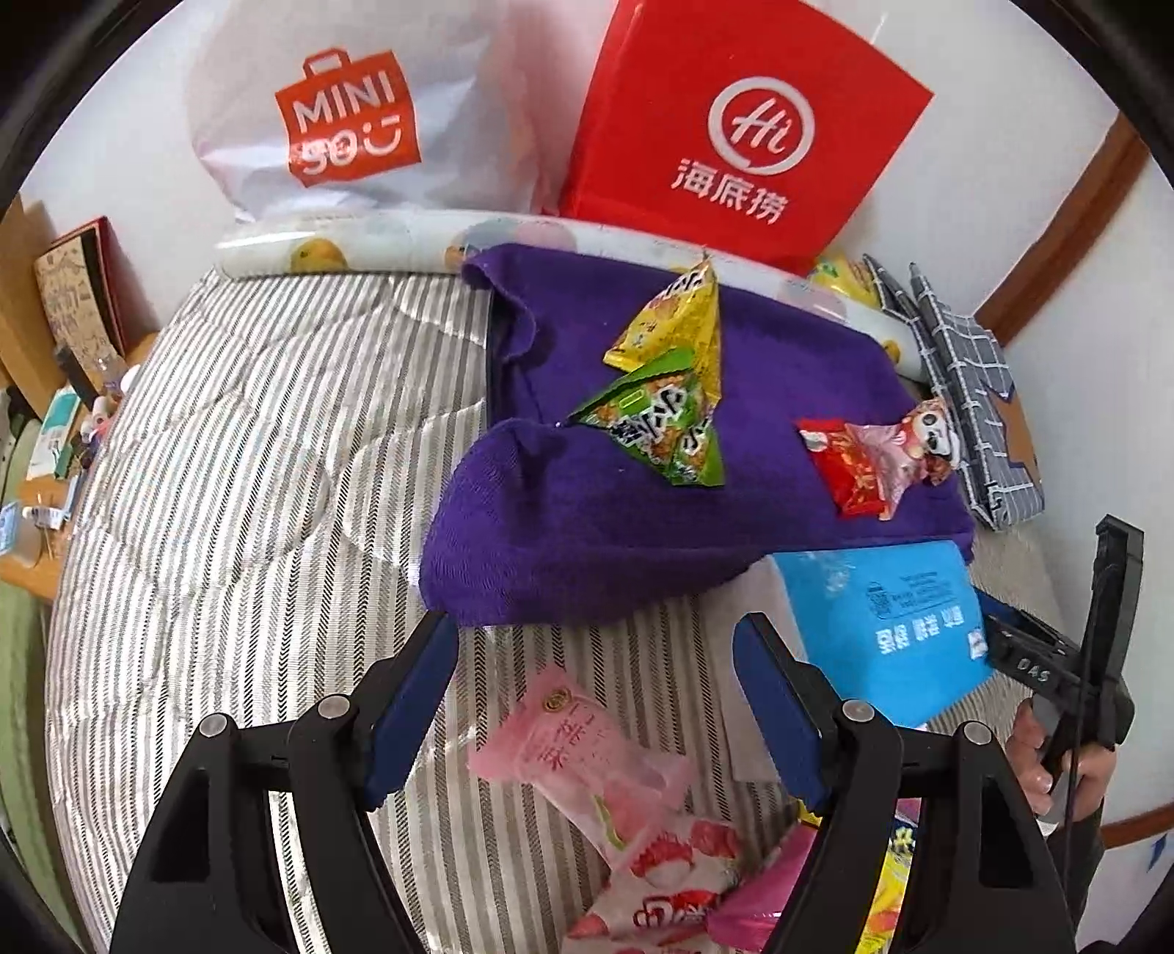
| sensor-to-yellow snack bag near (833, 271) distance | 37 cm |
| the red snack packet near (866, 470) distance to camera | 25 cm |
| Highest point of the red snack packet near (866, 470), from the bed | 6 cm |
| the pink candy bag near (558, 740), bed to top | 3 cm |
